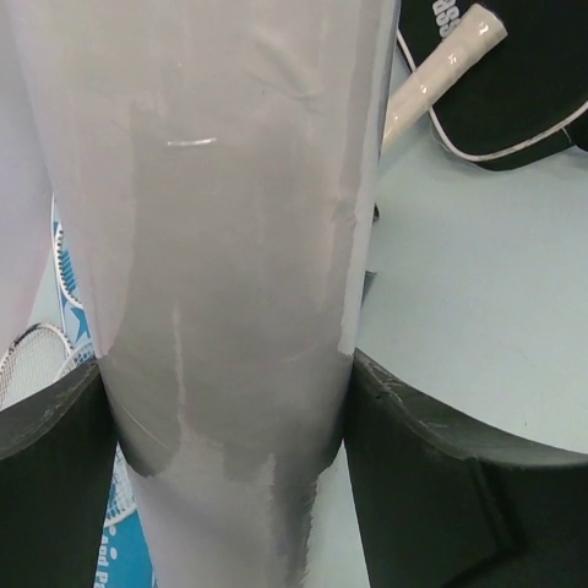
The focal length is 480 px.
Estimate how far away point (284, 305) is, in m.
0.09
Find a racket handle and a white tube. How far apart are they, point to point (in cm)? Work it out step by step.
Racket handle: pixel (426, 74), depth ≈ 33.2 cm
White tube: pixel (224, 245), depth ≈ 7.9 cm
Offset across the image ≈ 19.9 cm
Depth offset = 33.2 − 7.9 = 25.3 cm
Distance = √(offset across the image² + depth offset²) = √(19.9² + 25.3²) = 32.2 cm
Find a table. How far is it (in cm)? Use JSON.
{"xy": [506, 306], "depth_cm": 31.8}
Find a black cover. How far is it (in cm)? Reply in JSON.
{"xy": [537, 80], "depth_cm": 30.1}
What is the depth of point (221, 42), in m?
0.06
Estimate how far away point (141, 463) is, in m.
0.12
